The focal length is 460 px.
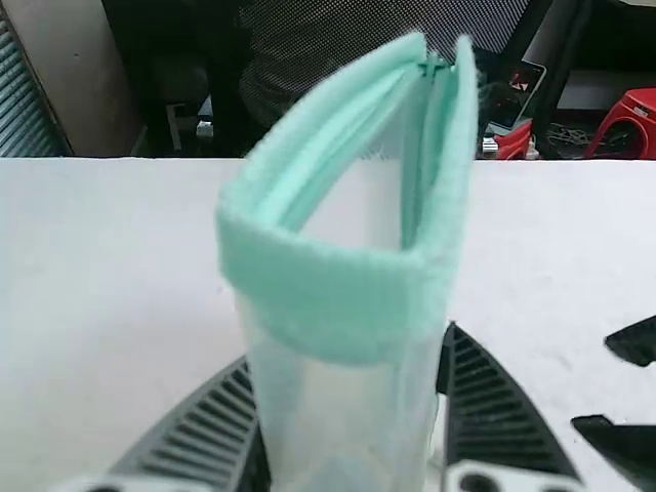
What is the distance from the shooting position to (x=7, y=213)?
40.0cm

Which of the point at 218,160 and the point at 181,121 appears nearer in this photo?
the point at 218,160

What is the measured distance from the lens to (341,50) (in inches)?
34.08

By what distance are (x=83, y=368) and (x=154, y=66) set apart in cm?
146.2

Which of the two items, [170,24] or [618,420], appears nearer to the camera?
[618,420]

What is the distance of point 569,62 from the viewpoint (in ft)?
7.727

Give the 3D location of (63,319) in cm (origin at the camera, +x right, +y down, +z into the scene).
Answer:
(-18.1, 4.9, 31.7)

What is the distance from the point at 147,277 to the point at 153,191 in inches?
4.65

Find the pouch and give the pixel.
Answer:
(349, 297)

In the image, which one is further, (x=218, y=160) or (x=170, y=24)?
(x=170, y=24)

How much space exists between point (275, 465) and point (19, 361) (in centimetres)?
24.2

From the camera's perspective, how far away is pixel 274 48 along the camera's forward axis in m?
0.885

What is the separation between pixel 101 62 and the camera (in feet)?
3.899

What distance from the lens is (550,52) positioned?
247.7 cm

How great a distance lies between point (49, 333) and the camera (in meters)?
0.307

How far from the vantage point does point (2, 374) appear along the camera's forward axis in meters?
0.281

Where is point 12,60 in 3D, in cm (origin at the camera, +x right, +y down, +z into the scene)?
(-59.8, -35.2, 87.3)

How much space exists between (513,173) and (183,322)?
37.8 centimetres
